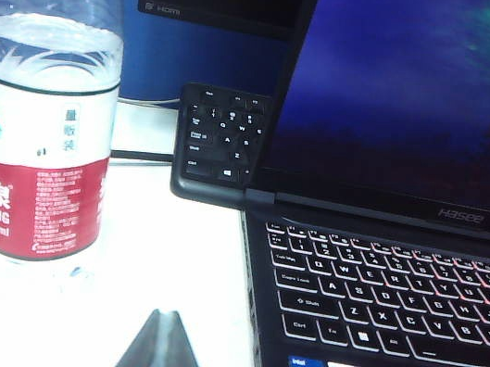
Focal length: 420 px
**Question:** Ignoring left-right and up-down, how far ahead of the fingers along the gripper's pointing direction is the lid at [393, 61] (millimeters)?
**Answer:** 207

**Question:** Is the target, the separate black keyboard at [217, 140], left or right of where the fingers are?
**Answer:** right

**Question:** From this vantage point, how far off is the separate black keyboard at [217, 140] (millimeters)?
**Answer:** 395

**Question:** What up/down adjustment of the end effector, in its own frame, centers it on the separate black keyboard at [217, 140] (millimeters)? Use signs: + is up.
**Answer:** -108

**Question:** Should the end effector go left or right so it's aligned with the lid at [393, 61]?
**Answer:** right

